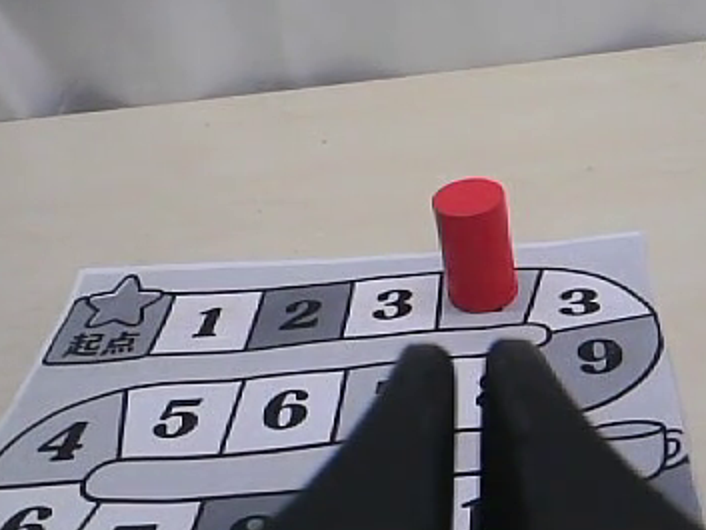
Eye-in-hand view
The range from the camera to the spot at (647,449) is 375 mm.
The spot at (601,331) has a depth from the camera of 435 mm.
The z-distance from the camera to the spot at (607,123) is 591 mm.
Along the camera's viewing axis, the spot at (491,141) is 599 mm out.
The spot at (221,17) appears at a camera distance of 699 mm.
